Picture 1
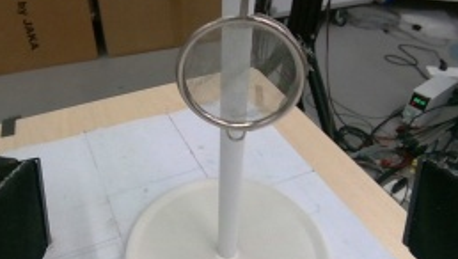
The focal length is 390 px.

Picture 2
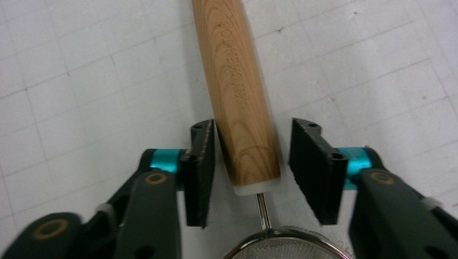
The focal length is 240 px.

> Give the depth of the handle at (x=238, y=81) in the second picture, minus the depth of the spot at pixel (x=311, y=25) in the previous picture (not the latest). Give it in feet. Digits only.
-4.4
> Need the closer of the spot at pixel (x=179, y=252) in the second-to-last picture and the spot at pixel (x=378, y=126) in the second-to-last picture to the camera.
spot at pixel (x=179, y=252) in the second-to-last picture
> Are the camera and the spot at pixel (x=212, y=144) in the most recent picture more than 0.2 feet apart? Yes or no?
Yes
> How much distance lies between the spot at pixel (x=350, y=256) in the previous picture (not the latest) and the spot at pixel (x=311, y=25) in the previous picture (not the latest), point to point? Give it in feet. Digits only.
3.8
